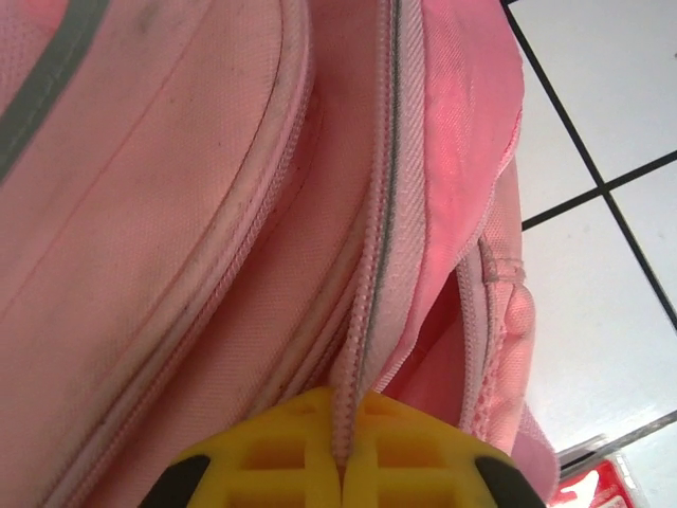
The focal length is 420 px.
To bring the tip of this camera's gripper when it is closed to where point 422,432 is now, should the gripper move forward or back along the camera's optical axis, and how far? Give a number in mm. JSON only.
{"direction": "back", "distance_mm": 22}

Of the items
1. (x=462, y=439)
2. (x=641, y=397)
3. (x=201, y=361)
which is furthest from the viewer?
(x=641, y=397)

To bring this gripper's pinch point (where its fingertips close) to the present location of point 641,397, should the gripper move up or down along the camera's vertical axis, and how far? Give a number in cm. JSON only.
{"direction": "down", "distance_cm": 2.6}

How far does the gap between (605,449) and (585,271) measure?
76mm

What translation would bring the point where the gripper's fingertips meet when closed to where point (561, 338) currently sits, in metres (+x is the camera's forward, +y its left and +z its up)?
(0.088, -0.097, -0.001)

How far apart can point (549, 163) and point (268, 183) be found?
0.508 ft

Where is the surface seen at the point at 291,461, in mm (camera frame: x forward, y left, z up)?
(72, 8, -36)

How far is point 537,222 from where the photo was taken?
187 mm

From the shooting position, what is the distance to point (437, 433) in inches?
2.78

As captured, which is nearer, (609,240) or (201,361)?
(201,361)

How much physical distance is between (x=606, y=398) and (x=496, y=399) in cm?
9.7

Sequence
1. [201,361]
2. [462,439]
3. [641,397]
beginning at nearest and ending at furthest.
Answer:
[462,439] → [201,361] → [641,397]

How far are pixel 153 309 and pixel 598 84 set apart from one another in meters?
0.21

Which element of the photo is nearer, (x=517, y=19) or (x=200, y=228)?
(x=200, y=228)

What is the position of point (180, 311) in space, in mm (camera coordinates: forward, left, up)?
(84, 32, -11)

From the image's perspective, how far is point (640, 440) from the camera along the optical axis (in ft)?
0.58

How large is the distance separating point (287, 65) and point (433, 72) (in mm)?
30

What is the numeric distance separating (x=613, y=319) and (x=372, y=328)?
153mm

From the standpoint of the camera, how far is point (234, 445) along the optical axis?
6.8 centimetres

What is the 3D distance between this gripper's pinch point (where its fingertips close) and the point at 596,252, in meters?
0.15

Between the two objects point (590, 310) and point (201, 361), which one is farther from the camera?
point (590, 310)

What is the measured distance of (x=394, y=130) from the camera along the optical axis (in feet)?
0.27

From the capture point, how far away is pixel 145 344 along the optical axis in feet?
0.28

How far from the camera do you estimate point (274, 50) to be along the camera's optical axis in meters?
0.09

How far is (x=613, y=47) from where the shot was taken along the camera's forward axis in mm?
196

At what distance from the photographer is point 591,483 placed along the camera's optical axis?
17.5 cm

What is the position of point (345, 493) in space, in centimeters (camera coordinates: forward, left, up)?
(5.5, -0.1, -3.2)
